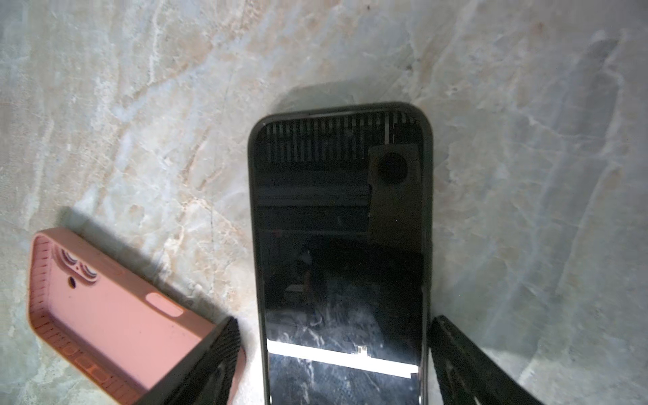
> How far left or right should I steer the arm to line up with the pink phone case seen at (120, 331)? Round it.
Left 13 cm.
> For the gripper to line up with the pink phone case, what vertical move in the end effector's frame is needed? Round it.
Down 4 cm.
